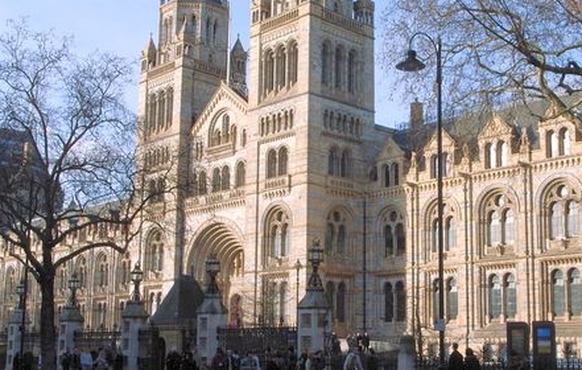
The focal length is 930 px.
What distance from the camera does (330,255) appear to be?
2225 inches

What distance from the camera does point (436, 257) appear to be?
5302 centimetres

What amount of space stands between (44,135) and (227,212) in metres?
21.8

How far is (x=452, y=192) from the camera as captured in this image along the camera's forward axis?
5298cm

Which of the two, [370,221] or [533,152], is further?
[370,221]

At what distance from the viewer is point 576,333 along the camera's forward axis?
45428 millimetres

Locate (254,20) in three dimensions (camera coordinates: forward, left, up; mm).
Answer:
(60473, 2403, 10673)

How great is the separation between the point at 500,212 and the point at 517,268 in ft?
11.5

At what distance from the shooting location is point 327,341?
31.7 meters

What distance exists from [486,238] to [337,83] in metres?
14.1

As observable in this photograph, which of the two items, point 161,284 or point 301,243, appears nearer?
point 301,243

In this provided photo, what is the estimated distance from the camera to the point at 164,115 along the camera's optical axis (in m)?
68.1

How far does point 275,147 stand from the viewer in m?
57.7

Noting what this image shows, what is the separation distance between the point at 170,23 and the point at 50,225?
110ft

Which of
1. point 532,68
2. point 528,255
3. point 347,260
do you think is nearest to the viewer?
point 532,68

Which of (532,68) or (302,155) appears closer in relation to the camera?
(532,68)

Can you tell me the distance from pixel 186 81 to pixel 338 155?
583 inches

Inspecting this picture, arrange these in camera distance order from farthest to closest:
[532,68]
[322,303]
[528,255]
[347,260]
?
[347,260], [528,255], [322,303], [532,68]

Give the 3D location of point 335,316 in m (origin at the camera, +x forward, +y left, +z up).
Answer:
(56.43, -2.71, -7.88)

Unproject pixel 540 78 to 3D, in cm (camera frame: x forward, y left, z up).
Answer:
(2396, -654, 278)

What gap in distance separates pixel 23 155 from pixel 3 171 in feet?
5.36

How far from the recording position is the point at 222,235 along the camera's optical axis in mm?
62376

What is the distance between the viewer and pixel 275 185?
56993 millimetres
